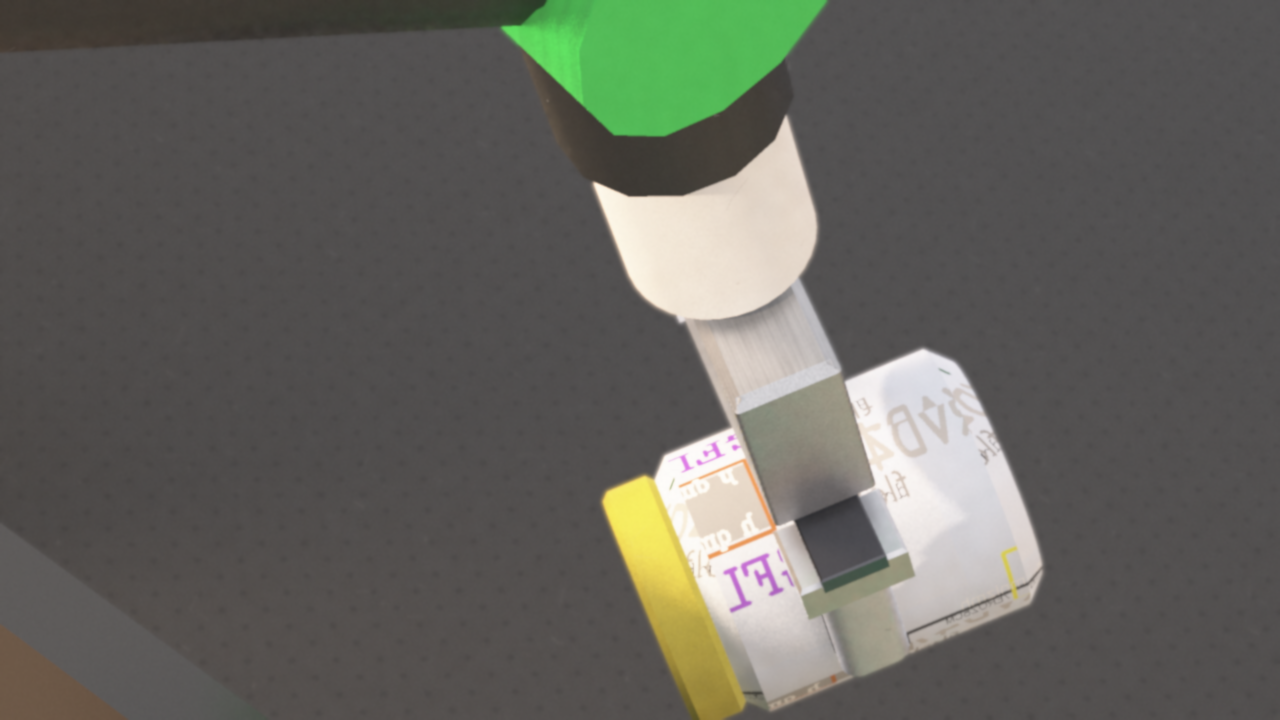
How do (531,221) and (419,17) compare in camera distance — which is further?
(531,221)

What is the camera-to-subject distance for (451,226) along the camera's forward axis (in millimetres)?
2418

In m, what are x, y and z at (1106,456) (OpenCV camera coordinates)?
(0.340, 0.070, 2.348)

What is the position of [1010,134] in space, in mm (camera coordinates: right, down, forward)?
(298, -181, 2587)

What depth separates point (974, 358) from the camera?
2400 millimetres

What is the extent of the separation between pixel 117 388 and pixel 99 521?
0.12 metres

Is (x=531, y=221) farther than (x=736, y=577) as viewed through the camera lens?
Yes

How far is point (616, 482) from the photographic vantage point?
226.0 cm

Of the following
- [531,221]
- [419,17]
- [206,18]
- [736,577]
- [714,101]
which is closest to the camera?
[206,18]

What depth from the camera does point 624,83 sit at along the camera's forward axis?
0.63m

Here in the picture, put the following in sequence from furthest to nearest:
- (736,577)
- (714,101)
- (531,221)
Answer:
(531,221) > (736,577) > (714,101)

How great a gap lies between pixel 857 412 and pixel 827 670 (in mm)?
68

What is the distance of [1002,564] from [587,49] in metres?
0.27

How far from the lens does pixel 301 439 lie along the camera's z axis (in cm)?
224.5

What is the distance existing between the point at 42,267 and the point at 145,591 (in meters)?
0.31

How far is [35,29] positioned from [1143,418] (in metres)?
1.92

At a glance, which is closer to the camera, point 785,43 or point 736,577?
point 785,43

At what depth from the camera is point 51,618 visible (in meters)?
0.68

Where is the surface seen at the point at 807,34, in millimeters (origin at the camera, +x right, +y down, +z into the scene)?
(137, -267, 2639)

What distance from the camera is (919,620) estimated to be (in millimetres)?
837

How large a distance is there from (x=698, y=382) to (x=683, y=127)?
1.69m

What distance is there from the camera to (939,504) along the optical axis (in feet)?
2.71

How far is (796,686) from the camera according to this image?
0.84m
